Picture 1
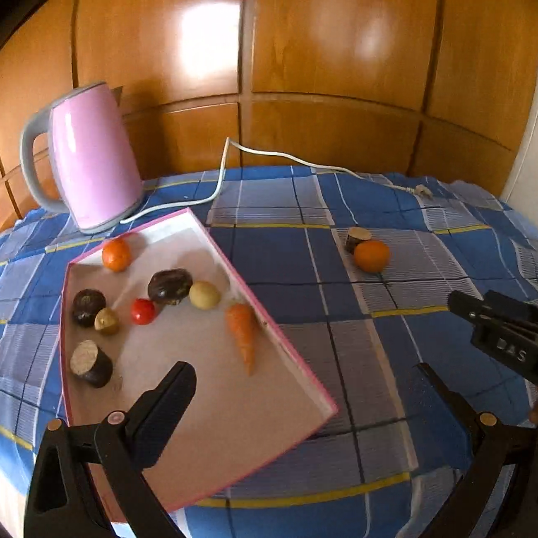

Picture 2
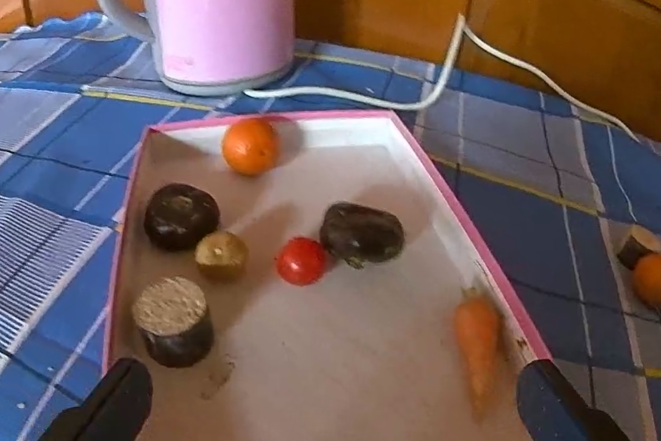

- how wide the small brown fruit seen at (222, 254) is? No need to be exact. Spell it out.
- Three centimetres
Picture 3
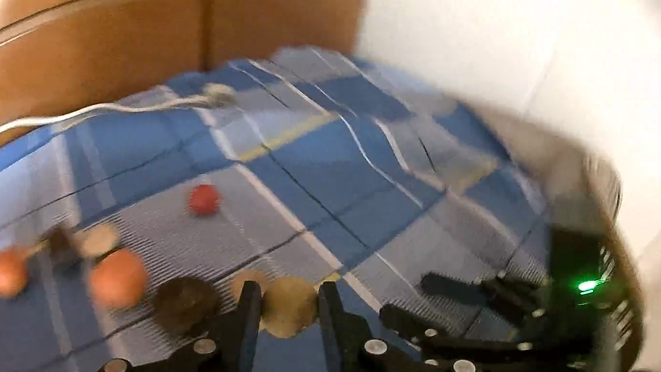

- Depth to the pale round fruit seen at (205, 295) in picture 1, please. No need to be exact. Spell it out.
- Twenty-two centimetres
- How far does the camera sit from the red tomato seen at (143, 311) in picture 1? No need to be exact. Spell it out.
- Twenty centimetres
